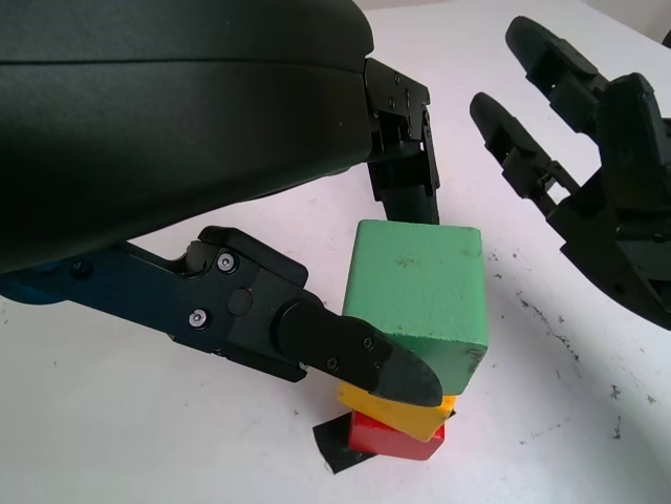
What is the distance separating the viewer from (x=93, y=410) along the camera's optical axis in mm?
238

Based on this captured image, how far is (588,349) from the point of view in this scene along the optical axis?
281mm

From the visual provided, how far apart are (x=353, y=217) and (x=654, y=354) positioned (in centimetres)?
23.5

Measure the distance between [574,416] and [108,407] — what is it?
0.282 meters

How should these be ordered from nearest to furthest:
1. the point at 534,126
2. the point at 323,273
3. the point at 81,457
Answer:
the point at 81,457 < the point at 323,273 < the point at 534,126

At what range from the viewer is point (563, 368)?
0.272m

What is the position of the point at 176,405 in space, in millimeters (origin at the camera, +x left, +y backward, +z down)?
(94, -242, 93)

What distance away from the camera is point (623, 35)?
599 millimetres

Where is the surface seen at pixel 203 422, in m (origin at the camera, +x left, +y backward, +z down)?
(0.076, -0.238, 0.101)

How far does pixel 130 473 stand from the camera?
0.221m

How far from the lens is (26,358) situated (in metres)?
0.252

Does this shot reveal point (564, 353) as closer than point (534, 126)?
Yes

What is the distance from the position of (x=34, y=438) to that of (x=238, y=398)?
0.113 metres

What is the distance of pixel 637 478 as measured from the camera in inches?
9.23

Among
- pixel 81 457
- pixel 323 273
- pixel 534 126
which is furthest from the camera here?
pixel 534 126

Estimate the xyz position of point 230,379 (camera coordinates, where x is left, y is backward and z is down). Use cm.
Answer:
(6.4, -25.3, 8.1)

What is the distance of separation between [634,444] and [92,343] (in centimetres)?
34.1

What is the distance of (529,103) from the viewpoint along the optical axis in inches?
18.55

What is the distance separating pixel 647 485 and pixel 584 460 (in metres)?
0.034

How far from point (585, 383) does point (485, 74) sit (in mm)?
382

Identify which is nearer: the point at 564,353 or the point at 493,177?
the point at 564,353

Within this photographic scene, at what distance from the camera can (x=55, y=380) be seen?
246mm

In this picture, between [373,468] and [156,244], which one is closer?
[373,468]
